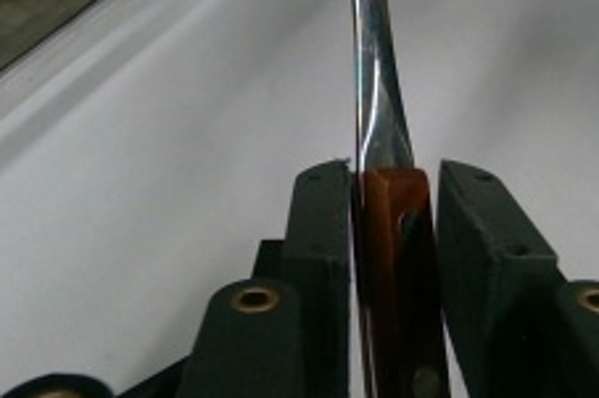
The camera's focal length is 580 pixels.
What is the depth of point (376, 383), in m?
0.086
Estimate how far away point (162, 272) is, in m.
0.160
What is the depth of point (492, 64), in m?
0.222
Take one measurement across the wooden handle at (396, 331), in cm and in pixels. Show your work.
True span ~ 1.2 cm
Opposite edges: (362, 335), (440, 327)
Span in pixels = sqrt((440 - 362)**2 + (335 - 327)**2) = 78 px
